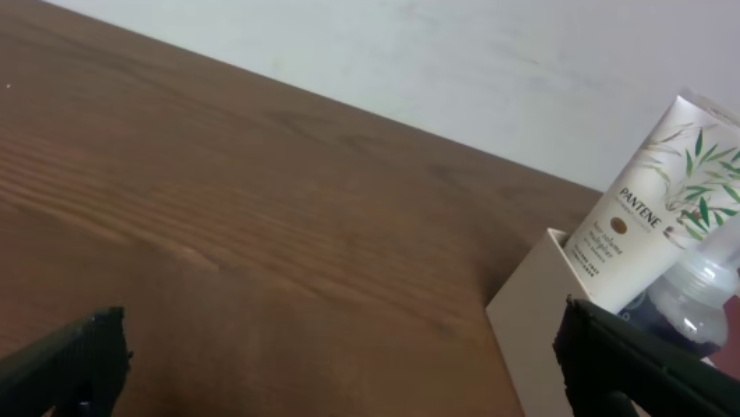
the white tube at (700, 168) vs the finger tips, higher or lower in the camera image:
Higher
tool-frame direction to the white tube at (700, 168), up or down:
Down
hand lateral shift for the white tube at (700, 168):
Right 204 millimetres
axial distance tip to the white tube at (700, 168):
153 millimetres
